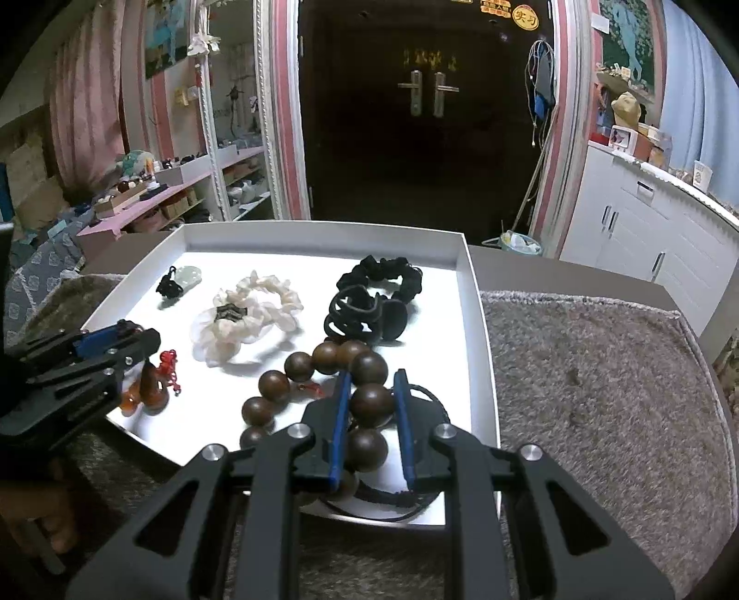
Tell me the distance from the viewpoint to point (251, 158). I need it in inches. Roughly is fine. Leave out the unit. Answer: 70
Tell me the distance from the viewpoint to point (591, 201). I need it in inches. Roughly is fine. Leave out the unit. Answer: 38
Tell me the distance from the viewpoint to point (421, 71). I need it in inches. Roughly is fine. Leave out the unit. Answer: 44
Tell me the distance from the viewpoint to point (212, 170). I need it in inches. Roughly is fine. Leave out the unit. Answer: 50
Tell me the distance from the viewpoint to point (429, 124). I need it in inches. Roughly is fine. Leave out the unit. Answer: 51
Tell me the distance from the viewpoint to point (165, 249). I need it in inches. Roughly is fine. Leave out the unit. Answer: 10
